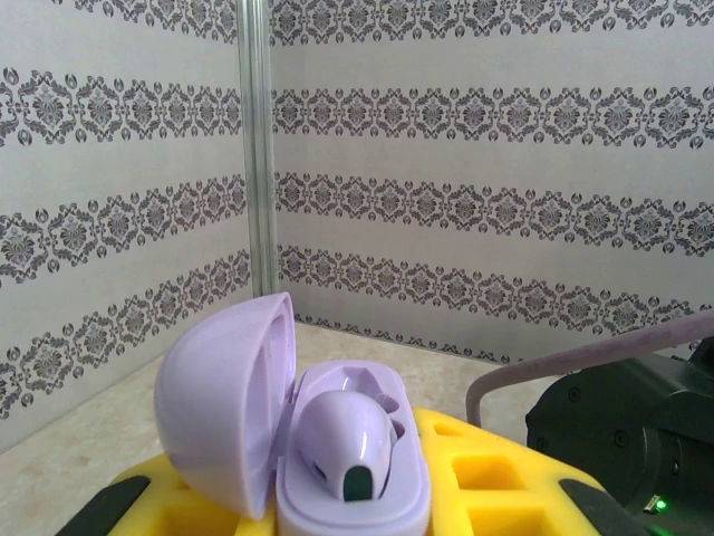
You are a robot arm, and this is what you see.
the rounded lilac charging case at [351, 497] camera depth = 0.061 meters
the surface at [22, 498] observed depth = 0.395 meters
range to the surface at [401, 470] = 0.067 meters
the surface at [262, 140] vs the surface at [628, 209] depth delta = 0.170 meters
the surface at [530, 334] behind the surface at [486, 413] (depth) = 0.153 meters
the surface at [427, 102] range from camera = 0.634 meters
distance between the rounded lilac charging case at [351, 497] and the surface at [628, 209] = 0.641 meters
